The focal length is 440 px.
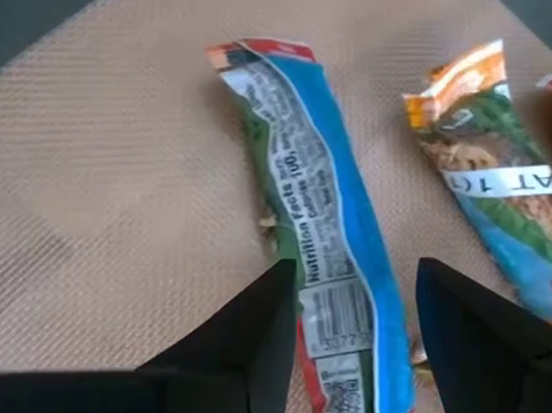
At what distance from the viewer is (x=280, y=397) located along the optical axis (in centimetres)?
8.1

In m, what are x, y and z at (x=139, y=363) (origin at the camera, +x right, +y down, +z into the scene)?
(-0.039, 0.045, 0.130)

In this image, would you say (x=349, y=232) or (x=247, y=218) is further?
(x=247, y=218)

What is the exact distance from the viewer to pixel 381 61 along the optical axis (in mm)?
163

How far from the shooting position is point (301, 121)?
0.122 m

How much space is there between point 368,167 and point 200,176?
0.058 metres

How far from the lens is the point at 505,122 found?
0.455ft

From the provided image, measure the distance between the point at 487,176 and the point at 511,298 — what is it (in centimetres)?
4.6

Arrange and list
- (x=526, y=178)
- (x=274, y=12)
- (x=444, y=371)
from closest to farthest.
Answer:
(x=444, y=371) → (x=526, y=178) → (x=274, y=12)

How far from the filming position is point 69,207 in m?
0.136

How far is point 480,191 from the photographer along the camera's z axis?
137 mm

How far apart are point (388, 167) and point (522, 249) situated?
52mm

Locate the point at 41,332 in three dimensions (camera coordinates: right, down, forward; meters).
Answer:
(-0.065, 0.035, 0.128)

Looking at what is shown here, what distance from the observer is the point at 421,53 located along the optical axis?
166mm

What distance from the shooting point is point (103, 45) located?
0.487 feet

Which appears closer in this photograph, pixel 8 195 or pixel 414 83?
pixel 8 195

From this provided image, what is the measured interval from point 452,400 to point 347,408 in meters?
0.035

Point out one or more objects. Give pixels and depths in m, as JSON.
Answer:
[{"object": "blue-edged bar", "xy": [315, 253], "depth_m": 0.120}]
